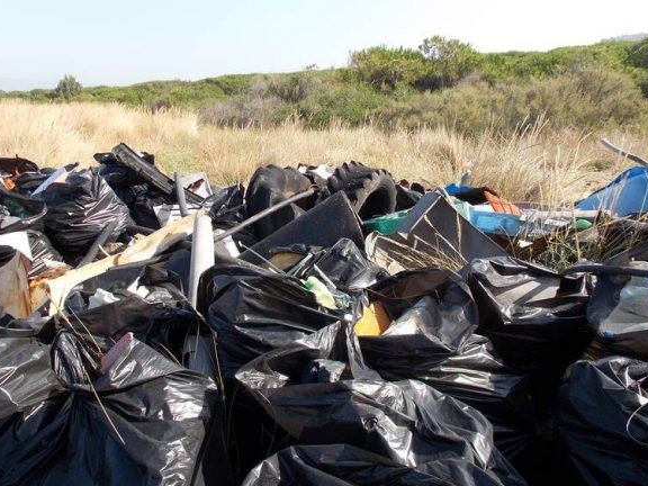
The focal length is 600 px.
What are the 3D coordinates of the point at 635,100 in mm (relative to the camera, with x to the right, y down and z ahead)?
(6180, -2832, 12114)

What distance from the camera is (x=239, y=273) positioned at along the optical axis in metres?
1.99

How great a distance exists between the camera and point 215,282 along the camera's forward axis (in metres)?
2.00

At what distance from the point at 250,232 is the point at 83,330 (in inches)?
65.5

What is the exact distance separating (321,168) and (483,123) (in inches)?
306

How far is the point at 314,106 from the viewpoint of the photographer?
48.9 ft

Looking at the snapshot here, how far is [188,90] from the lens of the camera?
27090mm

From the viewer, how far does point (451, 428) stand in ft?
4.92

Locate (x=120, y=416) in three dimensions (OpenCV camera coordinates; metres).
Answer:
(-0.50, 0.43, 1.45)

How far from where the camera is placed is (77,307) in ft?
6.83

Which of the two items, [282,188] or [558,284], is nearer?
[558,284]

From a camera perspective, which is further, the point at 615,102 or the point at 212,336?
the point at 615,102

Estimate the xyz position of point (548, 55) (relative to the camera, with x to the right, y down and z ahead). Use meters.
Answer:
(8.41, -7.03, 22.72)

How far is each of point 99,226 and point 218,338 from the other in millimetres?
2070

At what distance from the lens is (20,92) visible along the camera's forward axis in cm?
3535

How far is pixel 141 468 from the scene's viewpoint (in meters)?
1.35

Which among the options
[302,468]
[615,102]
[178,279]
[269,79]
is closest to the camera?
[302,468]

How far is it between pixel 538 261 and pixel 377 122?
1033cm

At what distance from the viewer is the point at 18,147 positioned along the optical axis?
305 inches

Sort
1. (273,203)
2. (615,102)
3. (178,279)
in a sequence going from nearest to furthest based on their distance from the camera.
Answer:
(178,279)
(273,203)
(615,102)

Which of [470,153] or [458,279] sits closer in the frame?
[458,279]

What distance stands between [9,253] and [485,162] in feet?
14.2

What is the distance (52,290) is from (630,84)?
13.2 m
